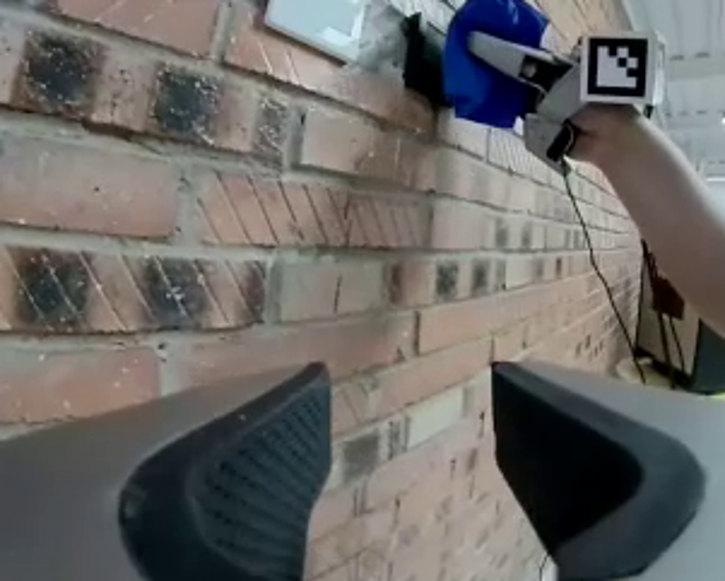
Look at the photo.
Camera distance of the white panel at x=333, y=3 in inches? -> 9.4 inches.
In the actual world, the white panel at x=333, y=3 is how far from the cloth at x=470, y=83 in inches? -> 6.4 inches.
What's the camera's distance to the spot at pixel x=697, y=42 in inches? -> 71.0 inches.
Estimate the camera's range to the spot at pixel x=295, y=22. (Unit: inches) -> 8.9 inches.
